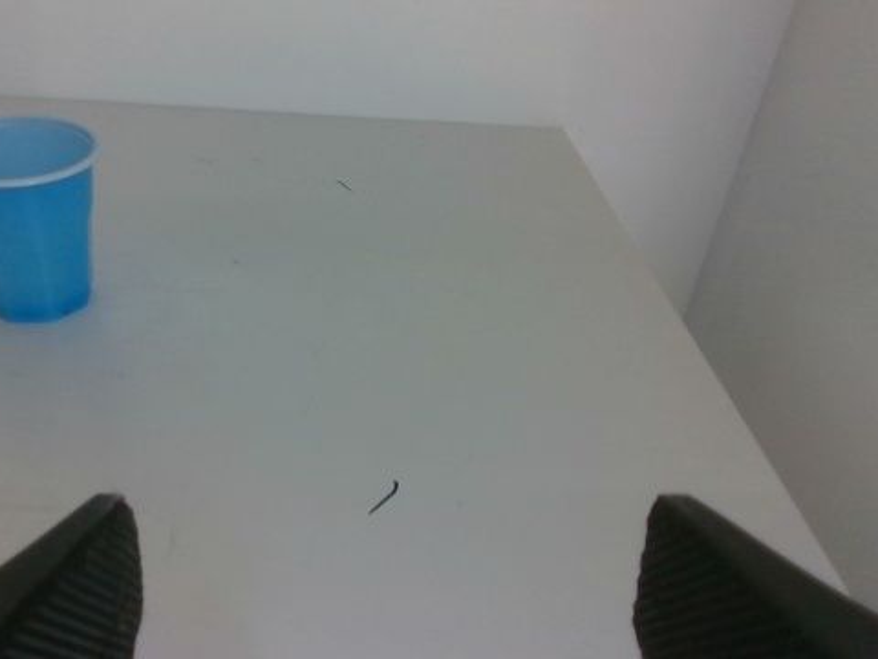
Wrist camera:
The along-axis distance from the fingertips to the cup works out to 0.28 m.
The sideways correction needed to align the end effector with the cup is 0.16 m left.
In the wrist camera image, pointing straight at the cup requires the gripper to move up.
